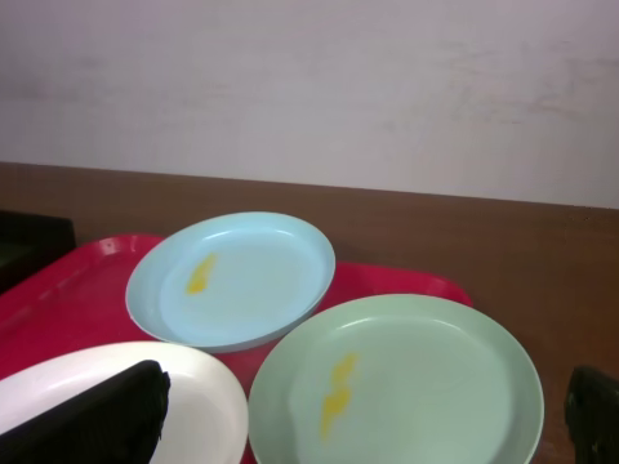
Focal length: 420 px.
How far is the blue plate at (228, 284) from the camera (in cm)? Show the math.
Real size ≈ 18.3 cm
Edge pixels: (128, 306), (335, 260)
Size in the image = √((335 - 128)² + (306 - 260)²) = 212 px
Depth = focal length × real size / size in the image = 420 × 18.3 / 212 = 36.3 cm
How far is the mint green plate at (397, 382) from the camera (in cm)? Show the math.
Real size ≈ 18.5 cm
Edge pixels: (255, 379), (538, 379)
Size in the image = 538 - 255 = 283 px
Depth = focal length × real size / size in the image = 420 × 18.5 / 283 = 27.5 cm
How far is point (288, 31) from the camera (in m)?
0.560
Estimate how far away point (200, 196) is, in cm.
61.4
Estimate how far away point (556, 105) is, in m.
0.545
